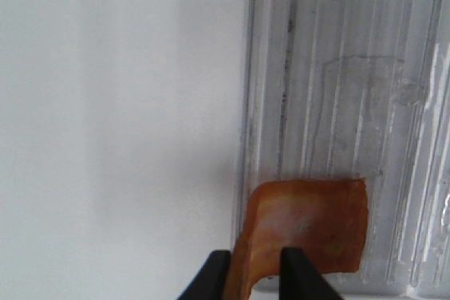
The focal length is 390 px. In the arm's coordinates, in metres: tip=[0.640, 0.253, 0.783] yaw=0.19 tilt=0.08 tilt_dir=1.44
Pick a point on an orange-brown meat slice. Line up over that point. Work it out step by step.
Orange-brown meat slice: at (307, 223)
Going straight down, the gripper lands at: (249, 217)
Gap right in the image ≈ 0.025 m
Gap up in the image ≈ -0.003 m
Image right, in the arm's axes = (cos(yaw), sin(yaw)) = (cos(0.19), sin(0.19)) = (0.982, 0.189)
Image up, in the arm's axes = (-sin(yaw), cos(yaw)) = (-0.189, 0.982)
Move = gap right * image right + gap up * image up = 0.025 * (0.982, 0.189) + (-0.003) * (-0.189, 0.982) = (0.025, 0.002) m
Target = tip + move = (0.640, 0.253) + (0.025, 0.002) = (0.665, 0.255) m
Distance to move = sqrt(0.025^2 + 0.002^2) = 0.025 m
Lined up before the move (within 0.02 m)? 0.025 >= 0.02, so no
